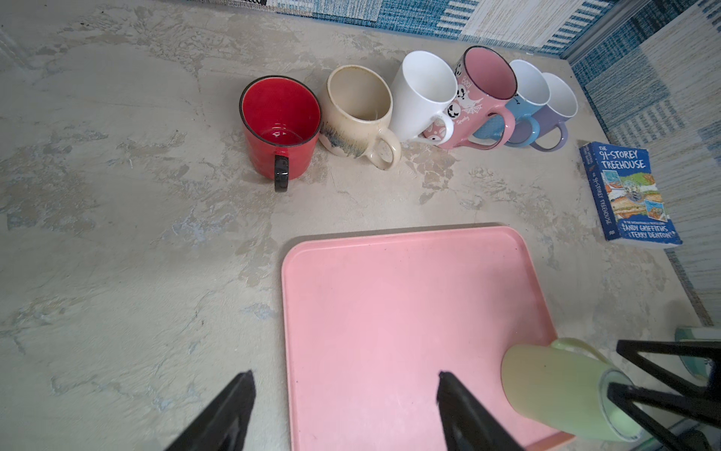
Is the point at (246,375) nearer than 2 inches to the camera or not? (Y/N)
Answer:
N
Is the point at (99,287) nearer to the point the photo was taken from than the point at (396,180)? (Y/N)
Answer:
Y
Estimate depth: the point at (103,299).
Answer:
10.0 inches
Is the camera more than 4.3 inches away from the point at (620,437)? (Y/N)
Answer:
Y
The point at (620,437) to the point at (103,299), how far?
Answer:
20.0 inches
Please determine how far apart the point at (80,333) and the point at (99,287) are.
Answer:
1.6 inches
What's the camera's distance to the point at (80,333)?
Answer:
9.5 inches
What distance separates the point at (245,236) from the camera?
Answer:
12.1 inches
